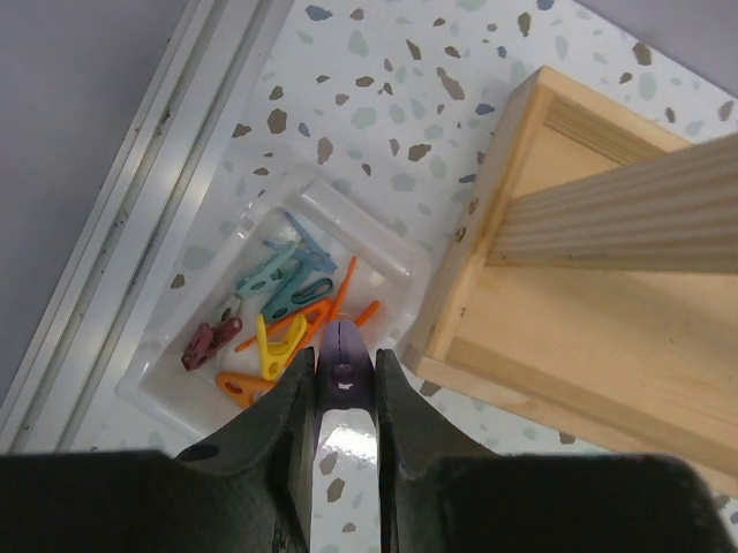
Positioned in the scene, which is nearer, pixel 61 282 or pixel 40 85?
pixel 40 85

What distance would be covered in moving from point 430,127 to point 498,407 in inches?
8.65

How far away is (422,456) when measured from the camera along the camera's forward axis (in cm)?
6.8

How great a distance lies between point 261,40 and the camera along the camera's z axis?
0.344 meters

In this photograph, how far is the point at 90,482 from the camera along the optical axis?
0.032 metres

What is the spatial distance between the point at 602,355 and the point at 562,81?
22.4 cm

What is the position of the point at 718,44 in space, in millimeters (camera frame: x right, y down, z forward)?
(271, -187, 352)

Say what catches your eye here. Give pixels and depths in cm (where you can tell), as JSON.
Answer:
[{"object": "dark purple clothes clip", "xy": [343, 343], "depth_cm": 14.0}, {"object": "clear tray", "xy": [381, 247]}]

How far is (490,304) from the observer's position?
1.196 feet

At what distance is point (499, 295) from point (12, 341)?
1.201 ft

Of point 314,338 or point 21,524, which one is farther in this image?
point 314,338

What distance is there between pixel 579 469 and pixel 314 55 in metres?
0.364

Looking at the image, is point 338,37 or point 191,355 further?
point 338,37

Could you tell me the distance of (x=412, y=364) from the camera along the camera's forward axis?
1.053 feet

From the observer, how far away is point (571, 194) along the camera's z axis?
0.237m

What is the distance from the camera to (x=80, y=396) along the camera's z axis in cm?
33.2

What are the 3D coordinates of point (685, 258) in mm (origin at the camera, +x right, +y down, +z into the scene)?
(105, -7, 150)

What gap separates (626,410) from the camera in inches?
15.25
